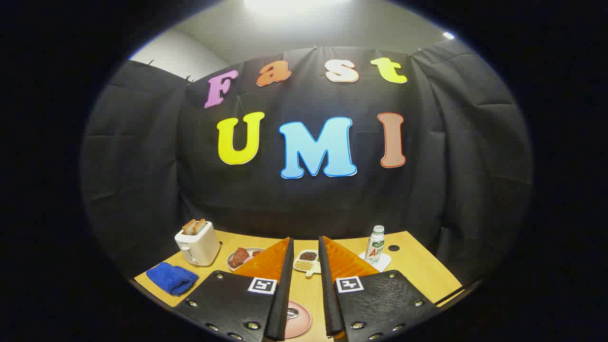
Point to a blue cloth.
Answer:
(172, 278)

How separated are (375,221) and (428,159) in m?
0.488

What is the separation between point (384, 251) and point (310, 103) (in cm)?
85.3

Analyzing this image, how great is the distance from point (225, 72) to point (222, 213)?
1.037m

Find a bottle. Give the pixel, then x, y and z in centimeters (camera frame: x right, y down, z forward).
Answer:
(375, 244), at (23.3, 26.3, 44.6)

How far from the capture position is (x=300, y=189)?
2.421 ft

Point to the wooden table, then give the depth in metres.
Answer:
(413, 263), 0.407 metres

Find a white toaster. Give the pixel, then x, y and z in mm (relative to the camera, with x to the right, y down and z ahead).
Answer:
[196, 246], at (-403, 289, 407)

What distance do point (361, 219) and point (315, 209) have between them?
0.803 ft

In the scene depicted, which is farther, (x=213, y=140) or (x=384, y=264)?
(x=213, y=140)

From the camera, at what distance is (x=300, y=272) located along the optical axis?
466 mm

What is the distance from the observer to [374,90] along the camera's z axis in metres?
0.636

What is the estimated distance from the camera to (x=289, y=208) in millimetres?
756

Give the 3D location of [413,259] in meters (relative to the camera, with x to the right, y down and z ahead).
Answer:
(0.427, 0.381, 0.432)

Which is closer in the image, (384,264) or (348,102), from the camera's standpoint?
(384,264)

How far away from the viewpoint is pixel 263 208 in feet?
2.530

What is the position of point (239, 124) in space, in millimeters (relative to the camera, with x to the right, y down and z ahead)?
(-355, -317, 723)

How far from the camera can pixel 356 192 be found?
2.355 ft

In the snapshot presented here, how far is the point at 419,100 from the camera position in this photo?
0.617 meters

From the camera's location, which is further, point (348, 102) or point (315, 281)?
point (348, 102)

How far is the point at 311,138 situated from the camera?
0.695 metres

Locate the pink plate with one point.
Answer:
(298,319)
